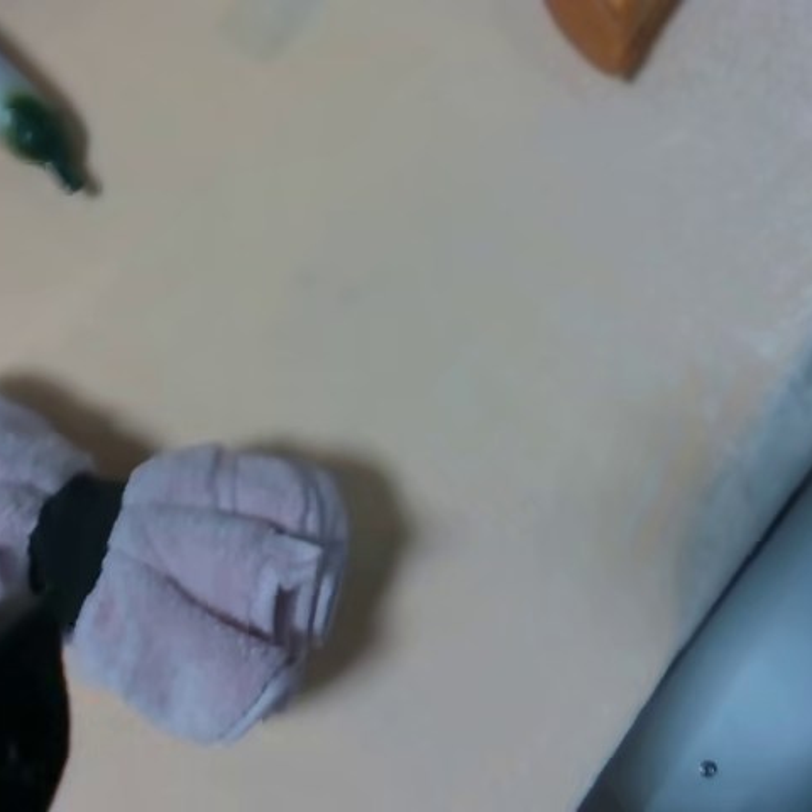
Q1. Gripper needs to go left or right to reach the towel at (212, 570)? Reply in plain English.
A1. To bring the tool in line with the towel at (212, 570), nudge it left.

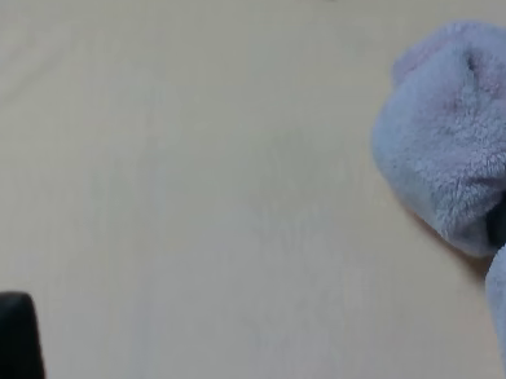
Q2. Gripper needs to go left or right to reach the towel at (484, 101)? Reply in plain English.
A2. To bring the tool in line with the towel at (484, 101), nudge it right.

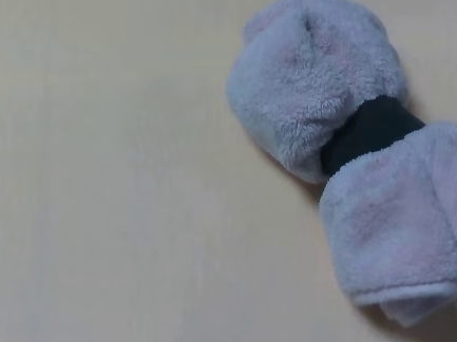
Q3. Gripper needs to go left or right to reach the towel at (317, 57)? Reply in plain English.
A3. To bring the tool in line with the towel at (317, 57), nudge it right.

